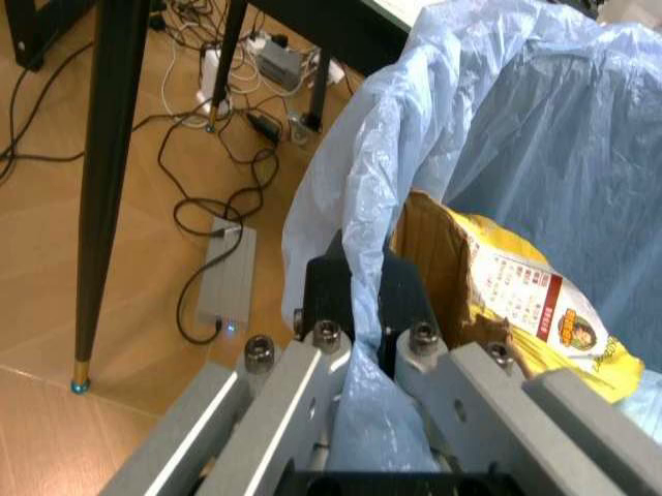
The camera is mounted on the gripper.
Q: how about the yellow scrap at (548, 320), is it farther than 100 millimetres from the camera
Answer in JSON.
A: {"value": true}
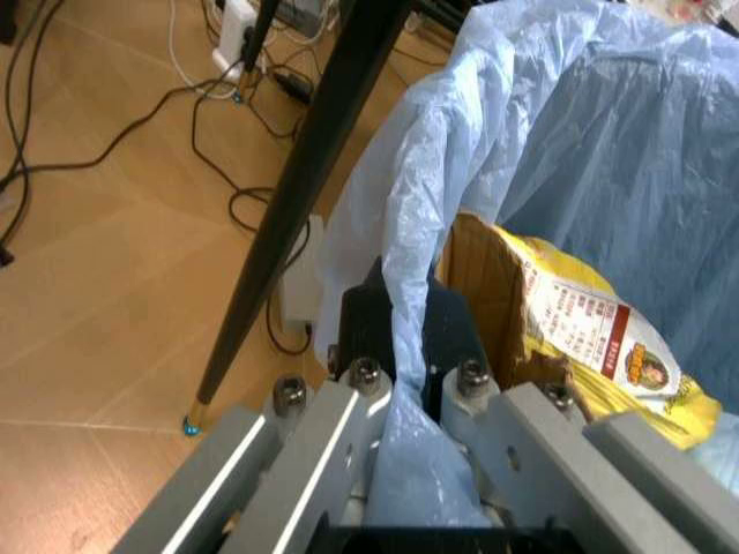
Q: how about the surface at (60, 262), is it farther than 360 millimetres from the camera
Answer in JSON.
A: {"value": true}
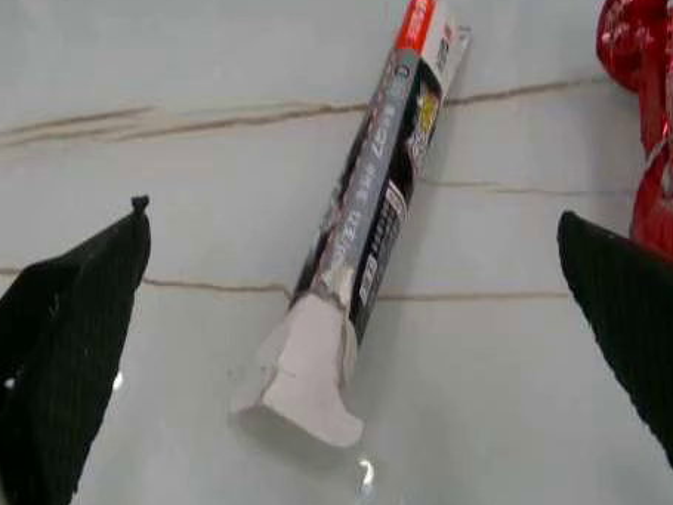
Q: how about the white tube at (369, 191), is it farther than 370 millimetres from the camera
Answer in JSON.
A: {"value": false}
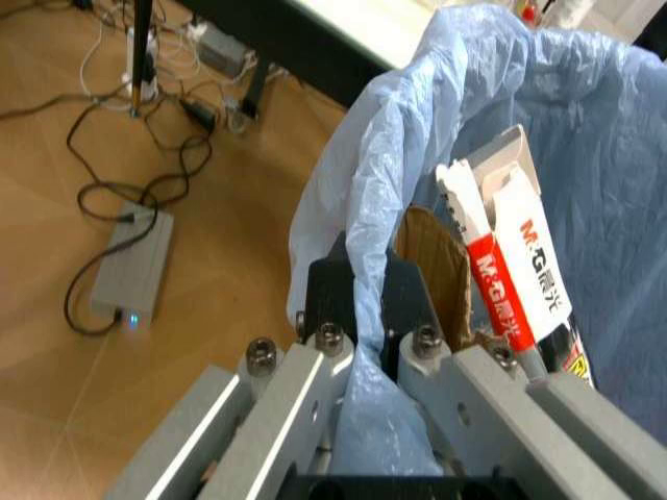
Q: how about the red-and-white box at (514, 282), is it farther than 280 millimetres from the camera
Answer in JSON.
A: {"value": false}
